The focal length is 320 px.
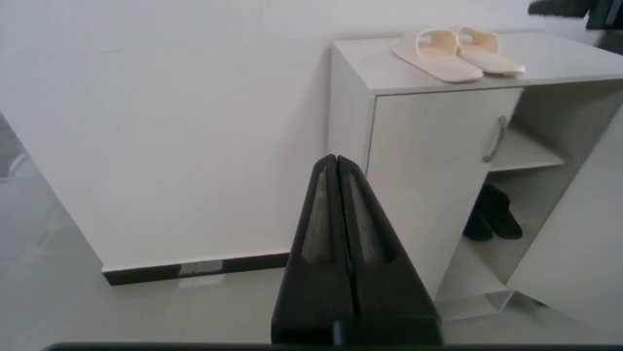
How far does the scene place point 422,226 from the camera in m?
0.699

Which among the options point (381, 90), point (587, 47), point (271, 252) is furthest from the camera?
point (271, 252)

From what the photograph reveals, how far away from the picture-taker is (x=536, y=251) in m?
0.819

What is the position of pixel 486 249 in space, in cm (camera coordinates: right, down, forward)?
(55.7, 21.7, 99.5)

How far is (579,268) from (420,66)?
0.677m

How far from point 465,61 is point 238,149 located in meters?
0.531

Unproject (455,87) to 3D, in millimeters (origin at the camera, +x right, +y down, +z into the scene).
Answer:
(233, -147, 505)

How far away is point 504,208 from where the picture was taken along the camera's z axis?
85.1cm

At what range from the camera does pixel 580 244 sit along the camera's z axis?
751 mm

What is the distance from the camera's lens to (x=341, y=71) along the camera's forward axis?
2.047 feet

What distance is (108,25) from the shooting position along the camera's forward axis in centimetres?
59.4

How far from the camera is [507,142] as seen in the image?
0.730 metres

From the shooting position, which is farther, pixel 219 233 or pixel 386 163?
pixel 219 233

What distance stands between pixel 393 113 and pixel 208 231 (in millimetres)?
665

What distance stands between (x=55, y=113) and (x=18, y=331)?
2.128 ft

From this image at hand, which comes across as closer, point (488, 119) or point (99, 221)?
point (488, 119)

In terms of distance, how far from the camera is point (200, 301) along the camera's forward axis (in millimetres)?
972

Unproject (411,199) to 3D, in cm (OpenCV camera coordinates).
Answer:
(20.7, 3.9, 64.5)

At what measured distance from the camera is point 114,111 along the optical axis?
68.9 cm

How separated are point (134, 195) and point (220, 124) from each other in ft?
1.001

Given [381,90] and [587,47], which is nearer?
[381,90]

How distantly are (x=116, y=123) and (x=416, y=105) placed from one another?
62.9cm

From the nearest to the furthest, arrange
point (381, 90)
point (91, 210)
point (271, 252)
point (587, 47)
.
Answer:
point (381, 90), point (587, 47), point (91, 210), point (271, 252)
